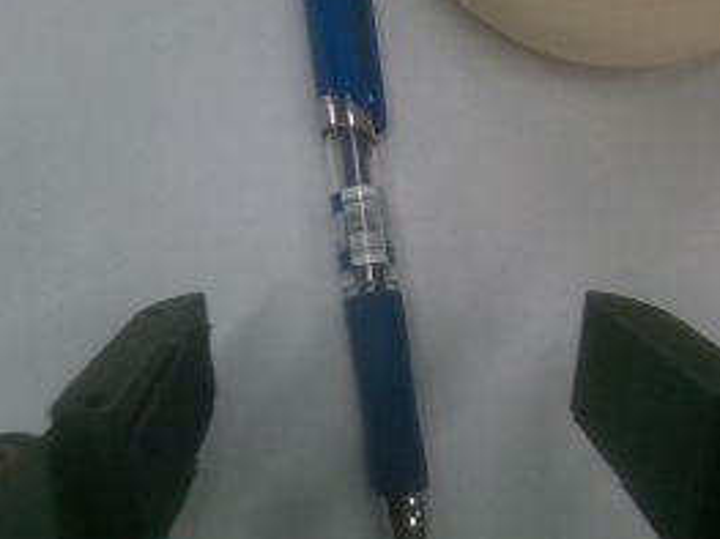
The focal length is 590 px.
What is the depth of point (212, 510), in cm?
11.5
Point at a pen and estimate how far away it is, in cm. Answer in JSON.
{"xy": [395, 422], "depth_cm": 11.3}
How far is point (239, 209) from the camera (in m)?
0.13
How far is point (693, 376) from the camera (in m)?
0.07
